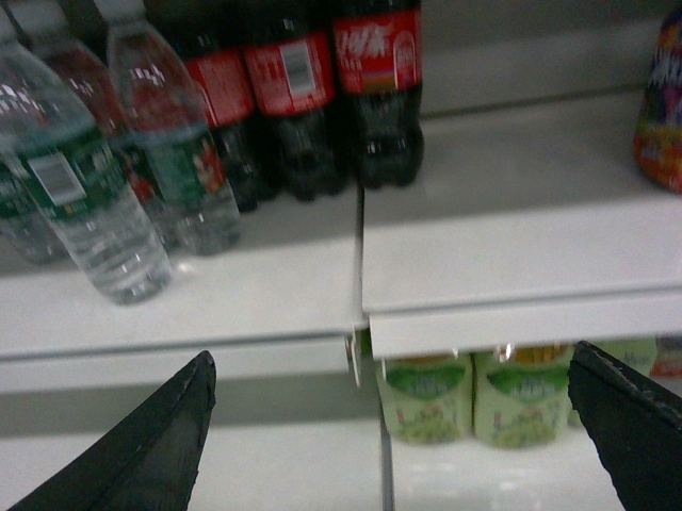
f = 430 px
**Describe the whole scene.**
Two black gripper fingers reach in from the bottom of the view toward white store-style shelves. The upper shelf holds clear bottles with green labels, dark bottles with red labels and a colorful item at the right edge. Pale green containers with pictures on them sit on the shelf below.

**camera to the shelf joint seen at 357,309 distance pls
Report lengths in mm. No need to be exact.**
320 mm.

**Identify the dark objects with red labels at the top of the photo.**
They are bottles of a dark soft drink, probably cola.

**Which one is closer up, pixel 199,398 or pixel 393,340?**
Pixel 199,398.

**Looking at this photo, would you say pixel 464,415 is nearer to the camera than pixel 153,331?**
No.

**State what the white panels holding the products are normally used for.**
Storing and displaying goods

